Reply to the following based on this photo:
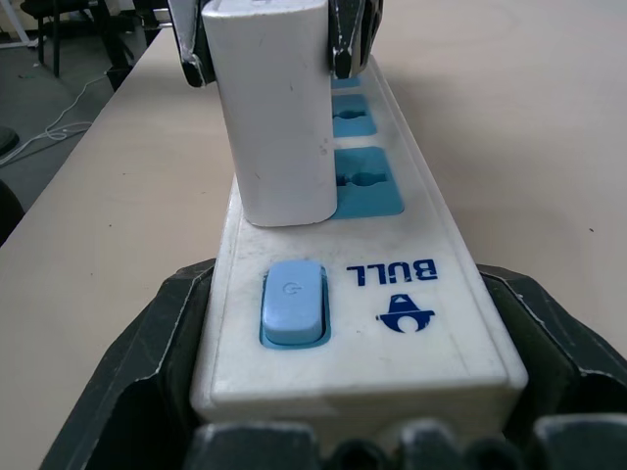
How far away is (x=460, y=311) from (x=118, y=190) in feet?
0.528

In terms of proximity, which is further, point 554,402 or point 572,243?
point 572,243

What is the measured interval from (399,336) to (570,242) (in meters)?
0.107

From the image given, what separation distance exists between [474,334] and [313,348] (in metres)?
0.027

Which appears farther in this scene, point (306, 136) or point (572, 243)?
point (572, 243)

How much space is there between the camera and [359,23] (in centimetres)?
6.9

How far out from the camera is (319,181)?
83mm

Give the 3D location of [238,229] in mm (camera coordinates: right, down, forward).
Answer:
(-16, -1, 90)

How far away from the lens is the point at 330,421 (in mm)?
63

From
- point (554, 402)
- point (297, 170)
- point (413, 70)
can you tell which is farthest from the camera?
point (413, 70)

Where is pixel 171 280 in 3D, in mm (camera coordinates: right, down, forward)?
(-28, 9, 78)

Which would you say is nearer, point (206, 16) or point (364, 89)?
point (206, 16)

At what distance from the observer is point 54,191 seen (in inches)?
6.97

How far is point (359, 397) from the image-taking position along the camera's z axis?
0.201 ft

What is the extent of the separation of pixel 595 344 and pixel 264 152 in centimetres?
6.7

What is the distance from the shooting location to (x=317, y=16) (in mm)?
65

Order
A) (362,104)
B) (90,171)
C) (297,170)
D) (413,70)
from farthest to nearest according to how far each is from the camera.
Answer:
(413,70), (90,171), (362,104), (297,170)

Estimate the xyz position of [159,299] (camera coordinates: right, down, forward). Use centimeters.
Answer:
(-2.8, 1.2, 7.2)

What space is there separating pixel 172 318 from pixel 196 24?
5.3 cm

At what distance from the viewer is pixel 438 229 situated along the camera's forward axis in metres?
0.084

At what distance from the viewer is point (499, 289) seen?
76mm

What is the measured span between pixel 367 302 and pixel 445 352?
0.016 m

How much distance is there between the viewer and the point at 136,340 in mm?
63
